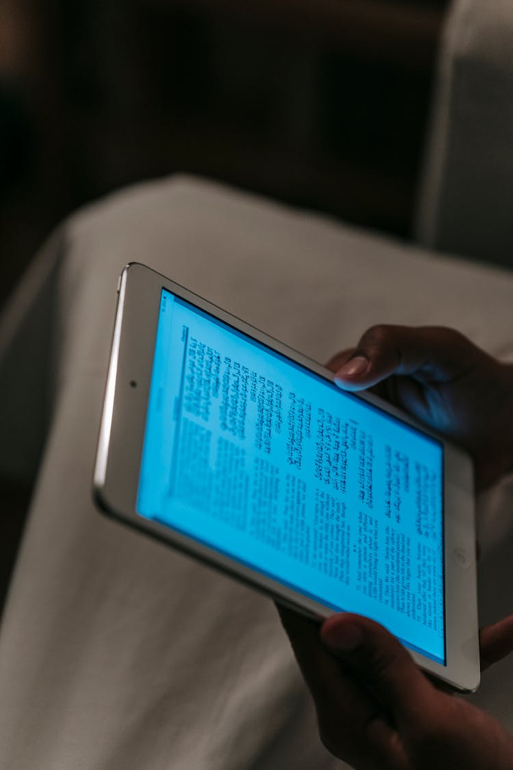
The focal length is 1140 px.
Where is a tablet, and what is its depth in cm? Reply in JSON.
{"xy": [284, 476], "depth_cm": 49.1}
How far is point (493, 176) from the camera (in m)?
0.71
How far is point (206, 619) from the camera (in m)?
0.56
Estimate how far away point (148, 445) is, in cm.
45.3
